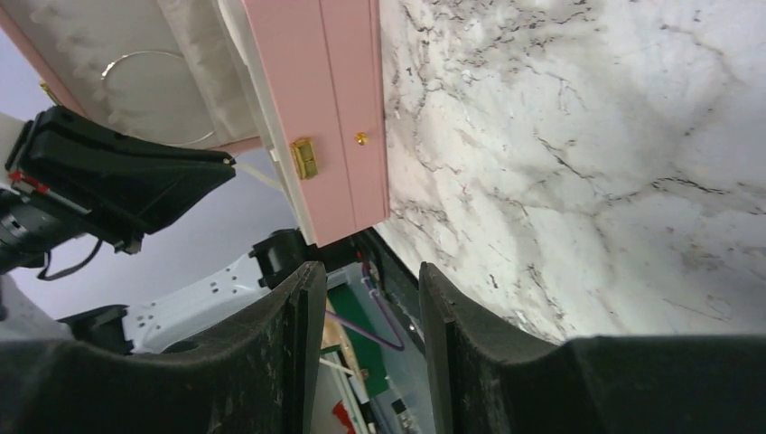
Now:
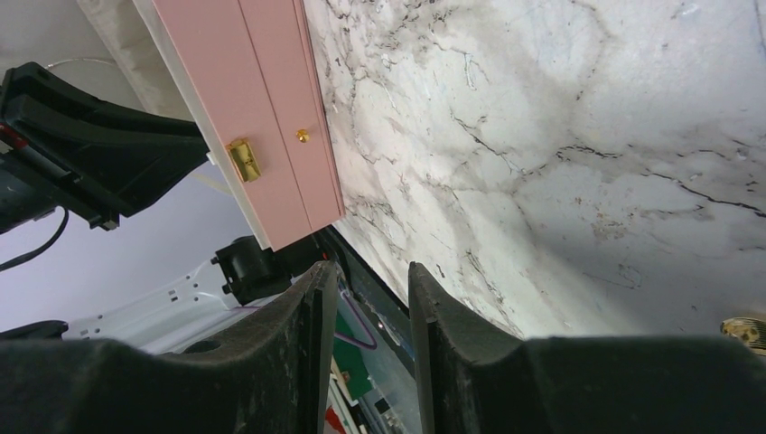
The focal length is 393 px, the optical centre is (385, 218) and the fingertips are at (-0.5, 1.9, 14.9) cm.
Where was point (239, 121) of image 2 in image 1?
[305, 121]
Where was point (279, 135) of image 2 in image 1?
[339, 136]
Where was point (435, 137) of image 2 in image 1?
[512, 154]
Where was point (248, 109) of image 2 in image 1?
[315, 111]
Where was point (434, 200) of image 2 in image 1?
[499, 213]
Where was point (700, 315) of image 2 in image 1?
out of view
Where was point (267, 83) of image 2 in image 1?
[336, 86]
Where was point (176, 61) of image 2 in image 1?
[257, 63]
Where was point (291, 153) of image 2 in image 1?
[348, 154]
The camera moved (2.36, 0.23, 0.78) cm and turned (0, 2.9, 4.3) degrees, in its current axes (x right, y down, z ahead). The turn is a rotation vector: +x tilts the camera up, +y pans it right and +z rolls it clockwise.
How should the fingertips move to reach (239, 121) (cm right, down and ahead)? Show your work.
Match in image 1: (305, 121)
Lens distortion: small
With the camera's turn undone = (305, 121) rotated by (0, -2.9, -4.3) degrees = (277, 127)
Shift in x = 277 − 239 = 38 px
Pixels from centre = 277 − 385 = -108 px
Depth = (focal length × move right − pixels from centre × move ahead) ÷ shift = (393 × 2.36 − (-108) × 0.78) ÷ 38 = (927.48 − (-84.24)) ÷ 38 = 1011.72 ÷ 38 = 26.6 cm
Right of the camera = (x − centre x) × depth ÷ focal length = (239 − 385) × 26.6 ÷ 393 = -9.9 cm
Down from the camera = (y − centre y) × depth ÷ focal length = (121 − 218) × 26.6 ÷ 393 = -6.6 cm
From the fingertips = (right, down, depth) − fingertips = (-9.9, -6.6, 26.6) − (-0.5, 1.9, 14.9) = (-9.4, -8.5, 11.7) cm
Is that point where the fingertips would close? no
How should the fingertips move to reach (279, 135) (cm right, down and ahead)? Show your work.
Match in image 1: (339, 136)
Lens distortion: small
With the camera's turn undone = (339, 136) rotated by (0, -2.9, -4.3) degrees = (313, 140)
Shift in x = 313 − 279 = 34 px
Pixels from centre = 313 − 385 = -72 px
Depth = (focal length × move right − pixels from centre × move ahead) ÷ shift = (393 × 2.36 − (-72) × 0.78) ÷ 34 = (927.48 − (-56.16)) ÷ 34 = 983.64 ÷ 34 = 28.9 cm
Right of the camera = (x − centre x) × depth ÷ focal length = (279 − 385) × 28.9 ÷ 393 = -7.8 cm
Down from the camera = (y − centre y) × depth ÷ focal length = (135 − 218) × 28.9 ÷ 393 = -6.1 cm
From the fingertips = (right, down, depth) − fingertips = (-7.8, -6.1, 28.9) − (-0.5, 1.9, 14.9) = (-7.3, -8.0, 14.0) cm
Is that point where the fingertips would close? no
